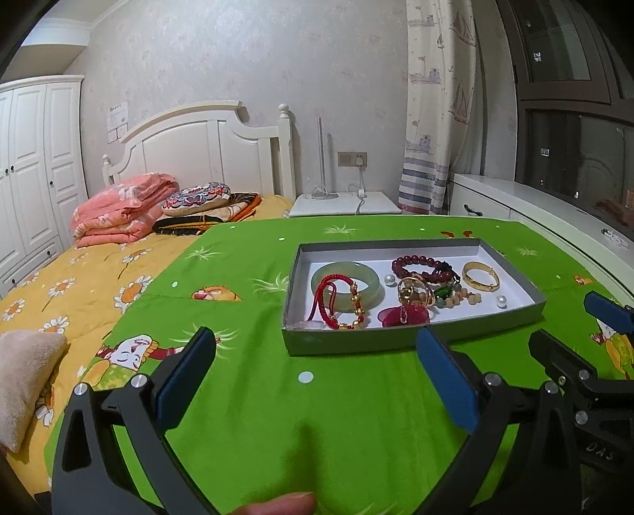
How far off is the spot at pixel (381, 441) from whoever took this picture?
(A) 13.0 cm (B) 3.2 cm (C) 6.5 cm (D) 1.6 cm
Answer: A
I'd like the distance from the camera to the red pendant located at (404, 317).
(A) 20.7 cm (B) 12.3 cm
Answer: A
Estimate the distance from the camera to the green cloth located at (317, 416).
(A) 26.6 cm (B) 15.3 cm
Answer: B
